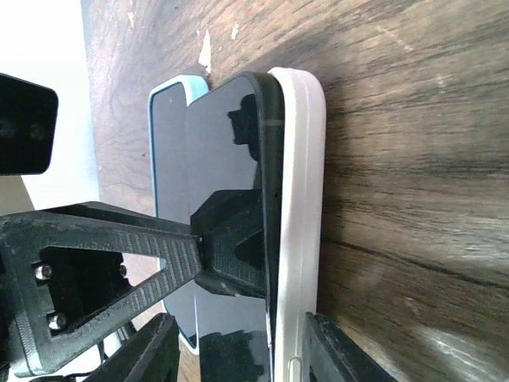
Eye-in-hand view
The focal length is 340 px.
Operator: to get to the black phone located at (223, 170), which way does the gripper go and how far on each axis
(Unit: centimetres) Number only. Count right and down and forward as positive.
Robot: -1, -4, 4
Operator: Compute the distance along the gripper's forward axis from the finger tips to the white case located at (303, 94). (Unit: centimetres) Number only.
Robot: 2
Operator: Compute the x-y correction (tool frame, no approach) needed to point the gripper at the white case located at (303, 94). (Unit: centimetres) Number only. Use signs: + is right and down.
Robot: 2, -6
